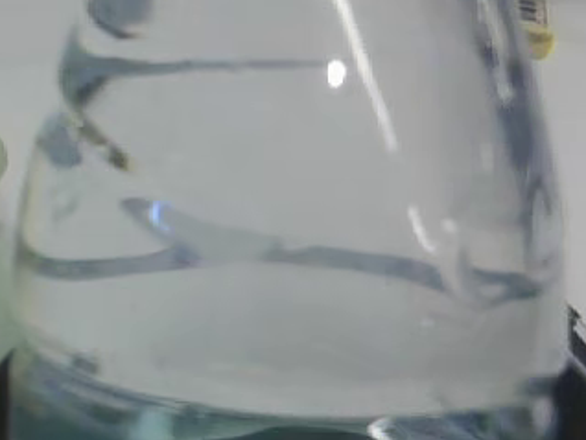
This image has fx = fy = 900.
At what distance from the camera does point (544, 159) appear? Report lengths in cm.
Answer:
Roughly 30.5 cm
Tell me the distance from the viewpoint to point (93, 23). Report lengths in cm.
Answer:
Roughly 33.3 cm
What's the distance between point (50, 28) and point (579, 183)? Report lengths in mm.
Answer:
Roughly 190 mm
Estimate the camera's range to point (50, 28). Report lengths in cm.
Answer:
Roughly 32.3 cm
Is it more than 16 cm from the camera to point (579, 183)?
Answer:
Yes
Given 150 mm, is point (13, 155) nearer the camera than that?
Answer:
No
